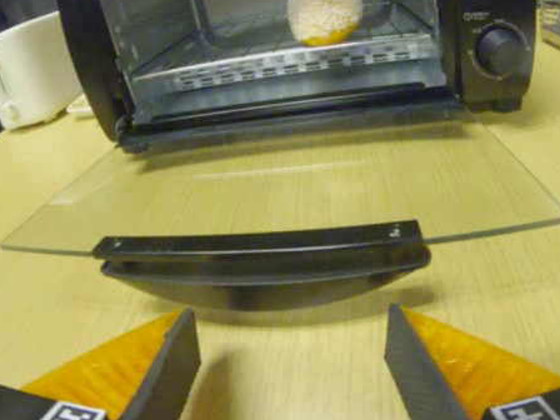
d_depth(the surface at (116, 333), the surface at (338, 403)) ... 5.3cm
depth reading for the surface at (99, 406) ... 8.6cm
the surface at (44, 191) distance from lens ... 34.1cm
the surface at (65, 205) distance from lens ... 30.4cm
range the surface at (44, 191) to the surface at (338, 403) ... 32.8cm
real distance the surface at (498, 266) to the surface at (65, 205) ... 31.0cm
